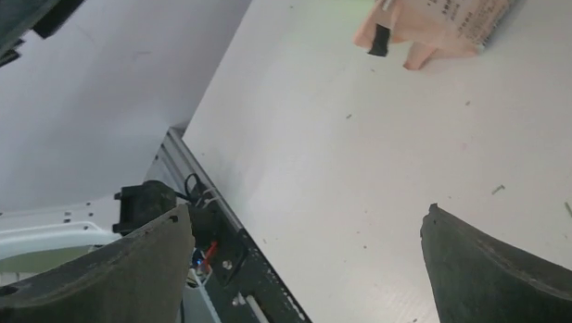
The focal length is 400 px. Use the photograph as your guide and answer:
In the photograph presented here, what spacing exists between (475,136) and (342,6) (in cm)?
29.1

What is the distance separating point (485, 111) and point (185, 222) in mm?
328

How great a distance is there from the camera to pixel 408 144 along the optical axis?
1.387ft

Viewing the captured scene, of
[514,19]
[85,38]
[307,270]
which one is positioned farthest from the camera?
[85,38]

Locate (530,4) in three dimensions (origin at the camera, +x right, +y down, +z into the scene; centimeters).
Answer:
(23.0, -14.8, 36.1)

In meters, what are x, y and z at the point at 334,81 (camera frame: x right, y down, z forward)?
(0.065, -0.107, 0.534)

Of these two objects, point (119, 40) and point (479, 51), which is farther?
point (119, 40)

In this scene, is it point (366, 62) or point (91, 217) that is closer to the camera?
point (366, 62)

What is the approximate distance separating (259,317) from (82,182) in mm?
520

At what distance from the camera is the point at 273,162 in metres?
0.586

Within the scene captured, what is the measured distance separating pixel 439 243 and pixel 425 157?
0.296m

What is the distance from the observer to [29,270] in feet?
2.544

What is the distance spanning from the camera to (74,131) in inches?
30.75

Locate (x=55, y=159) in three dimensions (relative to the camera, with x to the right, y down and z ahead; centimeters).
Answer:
(-44.0, -0.3, 79.0)

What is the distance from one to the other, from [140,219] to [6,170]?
386 mm

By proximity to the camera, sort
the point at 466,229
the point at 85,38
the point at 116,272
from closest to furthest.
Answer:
the point at 116,272
the point at 466,229
the point at 85,38

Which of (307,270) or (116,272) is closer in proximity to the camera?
(116,272)

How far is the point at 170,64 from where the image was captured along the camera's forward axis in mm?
802

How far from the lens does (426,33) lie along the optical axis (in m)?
0.336

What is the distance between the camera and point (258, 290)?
1.769ft

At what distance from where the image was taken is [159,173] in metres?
0.851

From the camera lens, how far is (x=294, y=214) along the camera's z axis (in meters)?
0.527

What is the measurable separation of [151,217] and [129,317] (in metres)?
0.475
